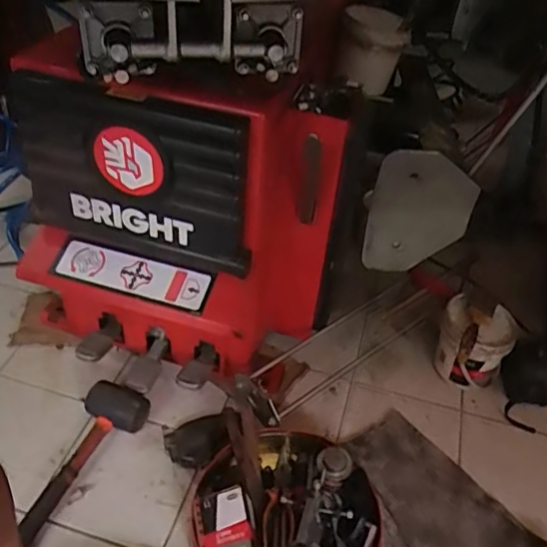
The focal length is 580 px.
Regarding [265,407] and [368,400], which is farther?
[368,400]

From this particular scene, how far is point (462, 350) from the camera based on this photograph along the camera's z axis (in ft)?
3.173

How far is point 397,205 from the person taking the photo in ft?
3.105

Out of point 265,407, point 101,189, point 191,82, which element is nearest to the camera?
point 191,82

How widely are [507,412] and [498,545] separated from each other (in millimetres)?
246

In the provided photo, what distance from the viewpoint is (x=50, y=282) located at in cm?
89.3

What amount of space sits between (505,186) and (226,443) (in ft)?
3.257

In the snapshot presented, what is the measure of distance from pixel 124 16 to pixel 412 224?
0.558 m

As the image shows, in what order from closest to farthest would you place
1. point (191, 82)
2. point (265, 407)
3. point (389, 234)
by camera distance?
1. point (191, 82)
2. point (265, 407)
3. point (389, 234)

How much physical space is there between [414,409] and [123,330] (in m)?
0.528

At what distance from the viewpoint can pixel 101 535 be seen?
32.48 inches

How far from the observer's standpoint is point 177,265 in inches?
34.02

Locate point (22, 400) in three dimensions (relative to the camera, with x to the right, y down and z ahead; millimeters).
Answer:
(-426, 216, 987)

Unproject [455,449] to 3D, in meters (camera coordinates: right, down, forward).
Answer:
(0.303, 0.293, 0.969)

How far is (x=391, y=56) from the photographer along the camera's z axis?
103.3 cm

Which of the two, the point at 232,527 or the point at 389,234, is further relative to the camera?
the point at 389,234

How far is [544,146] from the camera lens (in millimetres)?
1376

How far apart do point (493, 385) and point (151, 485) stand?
2.038 ft

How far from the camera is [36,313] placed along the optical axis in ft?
3.537

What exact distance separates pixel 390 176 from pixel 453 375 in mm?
394

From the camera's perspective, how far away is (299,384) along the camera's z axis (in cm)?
104.7

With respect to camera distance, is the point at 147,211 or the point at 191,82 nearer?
the point at 191,82

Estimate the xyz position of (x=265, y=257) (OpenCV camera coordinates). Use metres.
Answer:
(-0.013, -0.026, 0.902)
